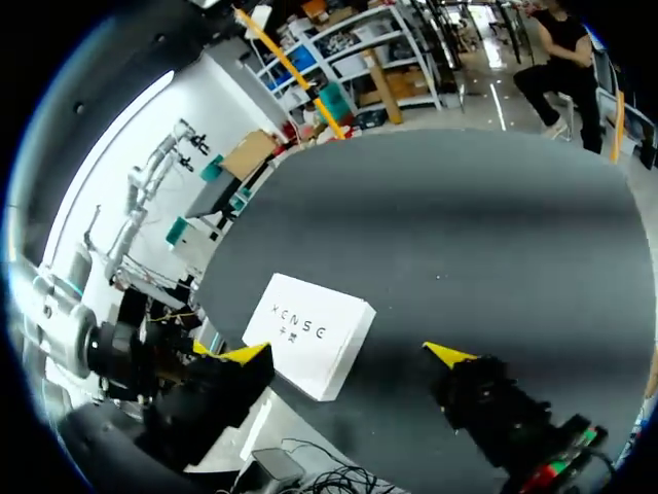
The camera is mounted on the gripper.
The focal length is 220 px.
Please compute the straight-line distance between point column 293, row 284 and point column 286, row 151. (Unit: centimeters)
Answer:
357.9 centimeters
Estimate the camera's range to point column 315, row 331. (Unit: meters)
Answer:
0.290 meters
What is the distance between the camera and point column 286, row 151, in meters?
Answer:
3.229 meters
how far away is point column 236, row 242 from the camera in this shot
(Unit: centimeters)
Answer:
65.4 centimeters
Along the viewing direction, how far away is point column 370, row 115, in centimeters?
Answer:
221.0 centimeters
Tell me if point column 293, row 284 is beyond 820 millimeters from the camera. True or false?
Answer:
false
